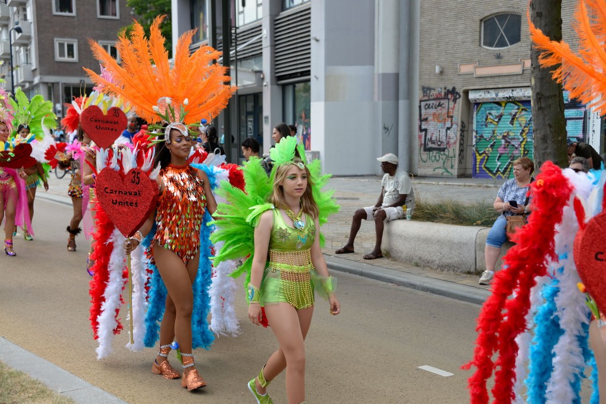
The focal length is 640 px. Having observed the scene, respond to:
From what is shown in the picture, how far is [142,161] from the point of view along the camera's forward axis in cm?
459

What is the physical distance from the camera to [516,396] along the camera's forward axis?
3162 mm

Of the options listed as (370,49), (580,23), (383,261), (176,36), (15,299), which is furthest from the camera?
(176,36)

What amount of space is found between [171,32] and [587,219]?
38.2 m

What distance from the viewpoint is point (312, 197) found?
3.97m

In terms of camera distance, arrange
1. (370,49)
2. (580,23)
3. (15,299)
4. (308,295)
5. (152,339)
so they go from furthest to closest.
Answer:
(370,49)
(15,299)
(152,339)
(308,295)
(580,23)

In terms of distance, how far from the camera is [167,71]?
5039 mm

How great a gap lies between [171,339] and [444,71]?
55.0 feet

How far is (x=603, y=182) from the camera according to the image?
2836mm

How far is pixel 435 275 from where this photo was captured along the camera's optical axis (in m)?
7.84

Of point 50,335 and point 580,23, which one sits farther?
point 50,335

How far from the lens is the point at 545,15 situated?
7176mm

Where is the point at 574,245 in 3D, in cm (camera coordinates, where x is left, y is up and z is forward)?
(-120, -19, 283)

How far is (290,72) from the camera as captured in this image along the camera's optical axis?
24.2 m

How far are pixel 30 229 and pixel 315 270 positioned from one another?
787cm

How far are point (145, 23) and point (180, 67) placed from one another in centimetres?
3478

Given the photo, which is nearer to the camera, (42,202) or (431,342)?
(431,342)

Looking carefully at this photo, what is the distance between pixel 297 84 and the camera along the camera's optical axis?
968 inches

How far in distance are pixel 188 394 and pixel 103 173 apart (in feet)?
5.52

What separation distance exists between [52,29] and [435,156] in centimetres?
3861

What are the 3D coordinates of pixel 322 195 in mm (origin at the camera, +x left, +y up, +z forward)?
(-126, 43, 4207)

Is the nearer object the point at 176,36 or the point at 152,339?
the point at 152,339

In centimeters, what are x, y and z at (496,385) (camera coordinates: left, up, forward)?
(-94, -89, 309)
